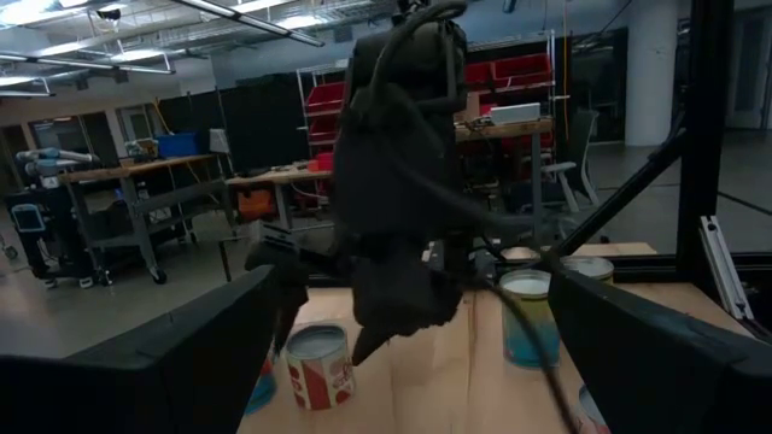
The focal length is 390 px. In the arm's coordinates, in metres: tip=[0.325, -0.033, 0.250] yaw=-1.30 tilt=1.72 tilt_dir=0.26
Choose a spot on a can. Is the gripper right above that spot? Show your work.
Can: pixel (317, 347)
Spot straight below the gripper: below the picture
Offset right in the picture ≈ -0.094 m
Offset up in the picture ≈ 0.244 m
Picture right, in the arm's axes = (cos(yaw), sin(yaw)) = (cos(-1.30), sin(-1.30)) = (0.267, -0.964)
Picture up, in the arm's axes = (-sin(yaw), cos(yaw)) = (0.964, 0.267)
Move = offset right · picture right + offset up · picture up = -0.094 · (0.267, -0.964) + 0.244 · (0.964, 0.267) = (0.210, 0.156) m
Target = tip + move = (0.325, -0.033) + (0.210, 0.156) = (0.535, 0.123) m
Length of the move = √(0.210² + 0.156²) = 0.262 m
Lined up (within 0.02 m)? 0.262 ≥ 0.02, so no
